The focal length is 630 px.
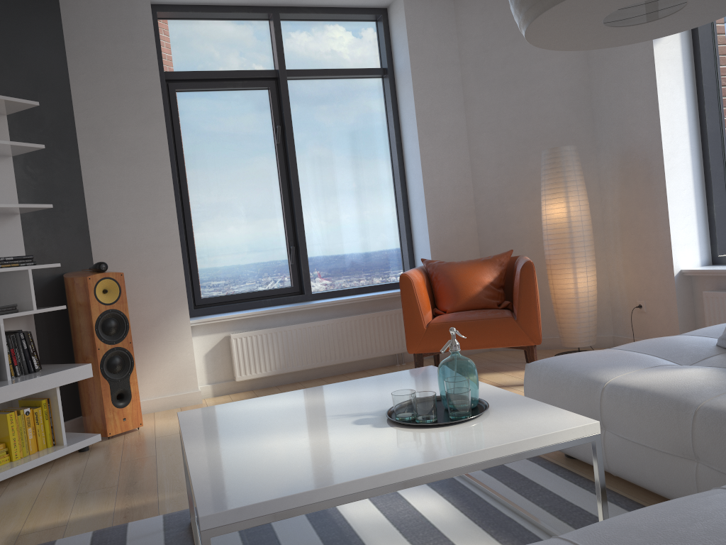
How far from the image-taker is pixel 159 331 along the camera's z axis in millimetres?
4469

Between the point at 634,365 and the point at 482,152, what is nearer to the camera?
the point at 634,365

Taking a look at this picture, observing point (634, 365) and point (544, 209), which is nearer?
point (634, 365)

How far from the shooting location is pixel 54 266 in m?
3.68

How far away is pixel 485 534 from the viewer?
2.08 metres

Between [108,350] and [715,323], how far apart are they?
3830 millimetres

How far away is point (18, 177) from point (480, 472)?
127 inches

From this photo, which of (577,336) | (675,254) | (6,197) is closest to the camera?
(6,197)

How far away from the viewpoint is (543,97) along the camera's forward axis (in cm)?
496

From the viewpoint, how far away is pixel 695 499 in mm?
1268

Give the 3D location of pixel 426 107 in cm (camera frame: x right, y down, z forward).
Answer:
(52, -135, 513)

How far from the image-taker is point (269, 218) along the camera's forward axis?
5187 millimetres

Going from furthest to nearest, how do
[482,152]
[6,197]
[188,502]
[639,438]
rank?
[482,152], [6,197], [188,502], [639,438]

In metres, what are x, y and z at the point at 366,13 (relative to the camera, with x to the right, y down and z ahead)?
(0.03, -2.19, 5.32)

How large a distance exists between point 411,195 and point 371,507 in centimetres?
338

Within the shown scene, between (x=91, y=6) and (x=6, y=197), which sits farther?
(x=91, y=6)

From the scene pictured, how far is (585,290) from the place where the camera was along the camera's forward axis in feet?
14.7

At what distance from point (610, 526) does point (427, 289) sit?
335 centimetres

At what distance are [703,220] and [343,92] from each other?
2.97 metres

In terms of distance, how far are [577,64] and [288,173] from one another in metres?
2.43

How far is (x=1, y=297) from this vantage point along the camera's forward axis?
12.0 ft

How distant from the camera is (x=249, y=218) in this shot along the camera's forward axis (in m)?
5.13

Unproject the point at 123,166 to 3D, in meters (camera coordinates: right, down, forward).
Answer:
(-1.67, -0.74, 4.39)
